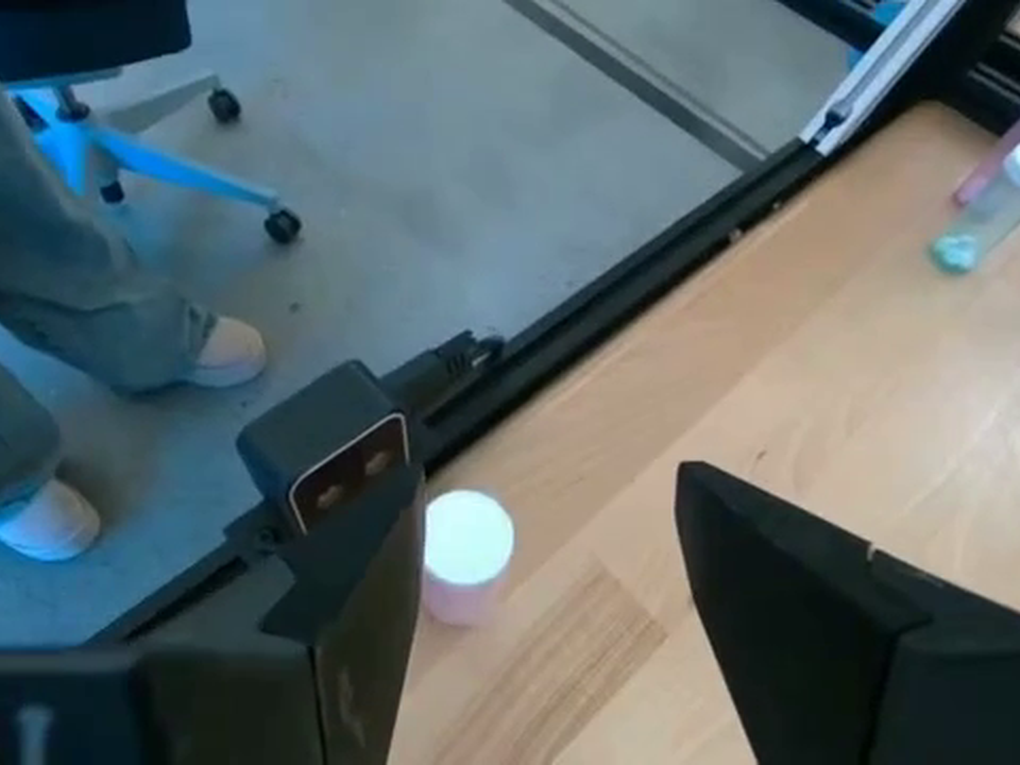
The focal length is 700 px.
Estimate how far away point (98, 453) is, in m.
1.11
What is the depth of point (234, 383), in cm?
119.4
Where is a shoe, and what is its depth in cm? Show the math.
Location: (49, 530)
Opposite edges: (26, 502), (65, 560)
Span in pixels = sqrt((65 - 26)^2 + (560 - 502)^2) = 70 px
Actual span: about 10.3 cm
Distance from the camera = focal length * actual span / span in pixels = 700 * 10.3 / 70 = 103.0 cm
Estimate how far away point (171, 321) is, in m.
1.07
